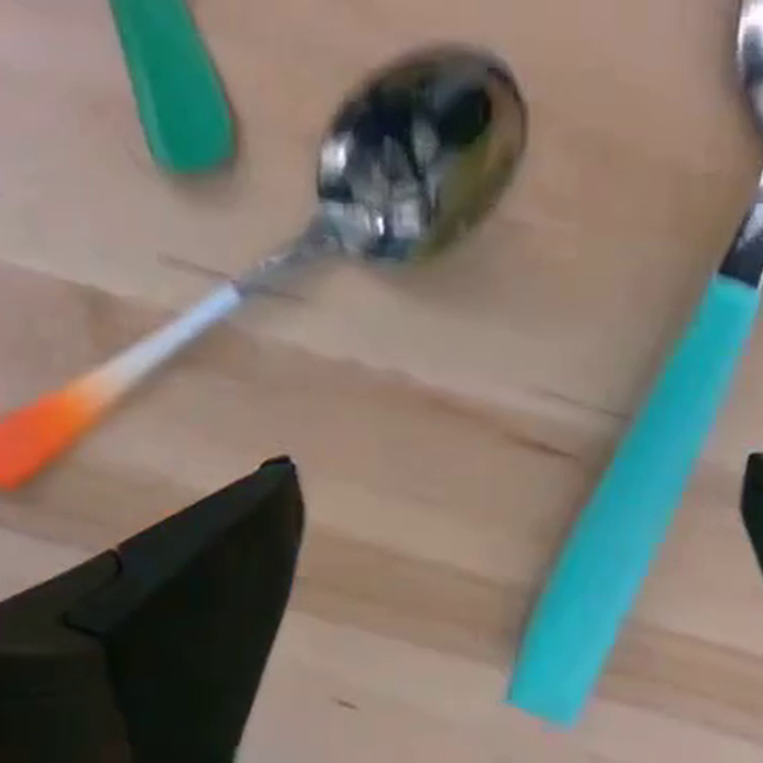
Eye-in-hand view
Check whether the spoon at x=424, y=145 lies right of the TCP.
No
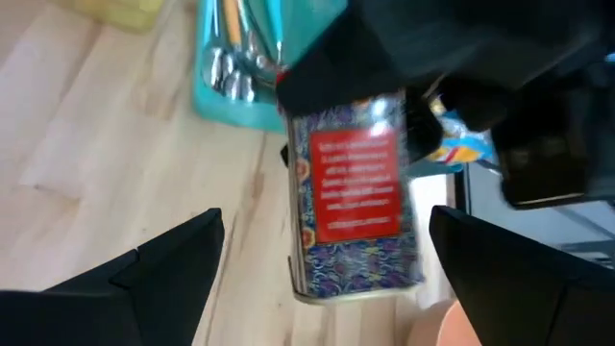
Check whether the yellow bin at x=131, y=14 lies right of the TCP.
No
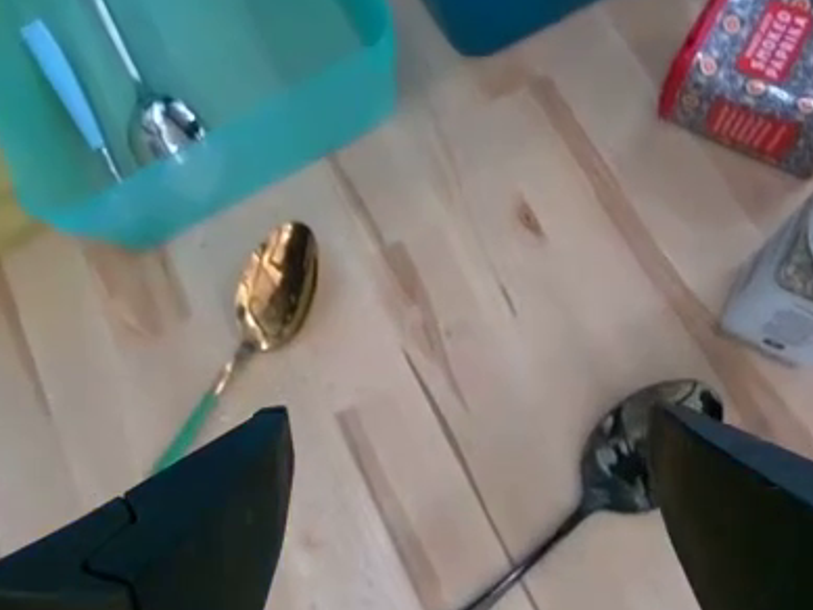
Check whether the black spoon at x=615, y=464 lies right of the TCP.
Yes
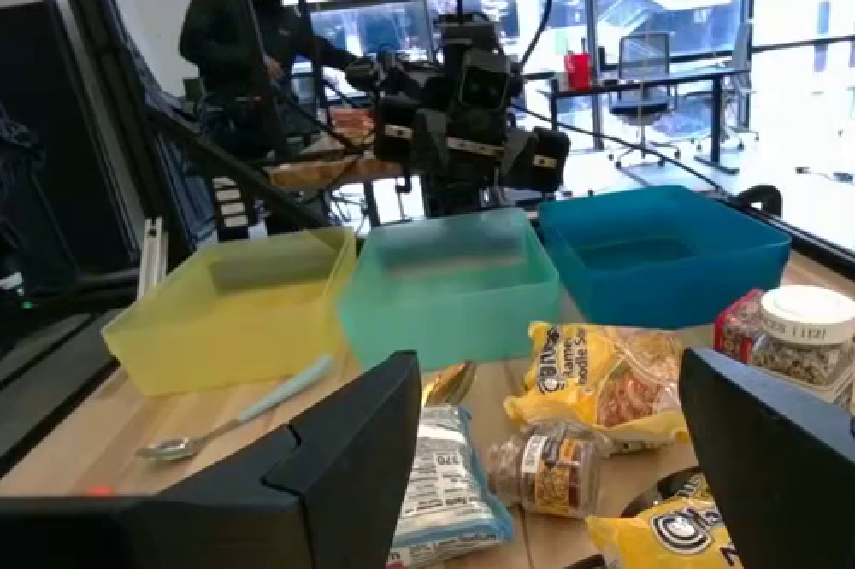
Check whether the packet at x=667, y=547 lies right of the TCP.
Yes
